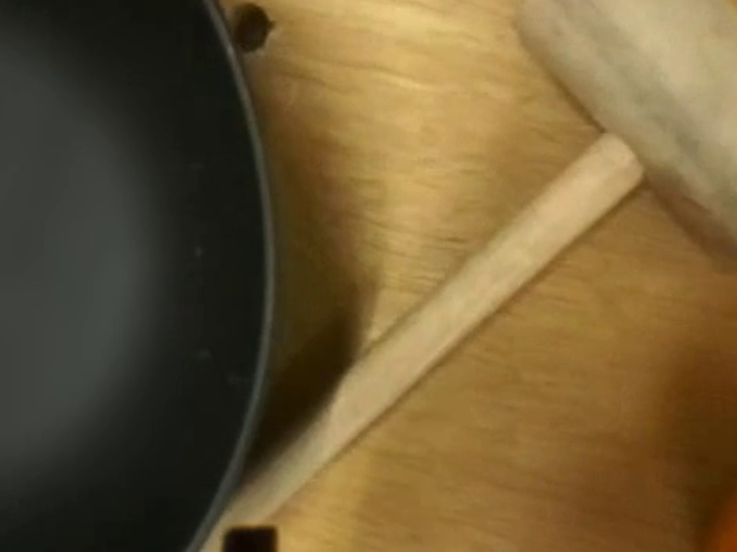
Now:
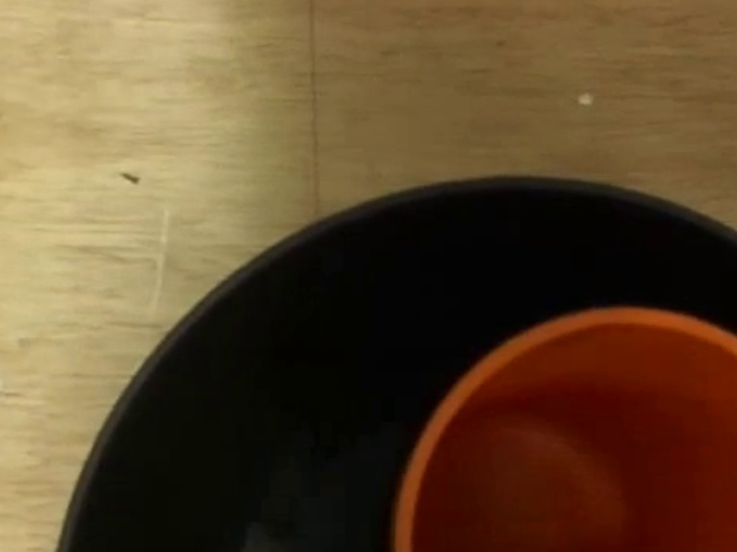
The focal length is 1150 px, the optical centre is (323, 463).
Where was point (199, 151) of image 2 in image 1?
out of view
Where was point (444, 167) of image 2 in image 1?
out of view
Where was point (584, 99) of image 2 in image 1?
out of view
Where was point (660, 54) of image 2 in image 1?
out of view
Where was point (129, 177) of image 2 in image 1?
out of view
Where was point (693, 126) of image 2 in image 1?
out of view
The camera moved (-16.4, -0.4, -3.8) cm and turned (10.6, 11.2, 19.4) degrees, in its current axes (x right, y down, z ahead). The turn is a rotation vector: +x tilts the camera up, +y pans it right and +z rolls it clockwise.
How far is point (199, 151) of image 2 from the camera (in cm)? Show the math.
Same point in image 1: out of view, so can't triangulate
Depth by eye ≈ 27.2 cm
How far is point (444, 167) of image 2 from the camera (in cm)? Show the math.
Same point in image 1: out of view, so can't triangulate
Depth by eye ≈ 27.5 cm
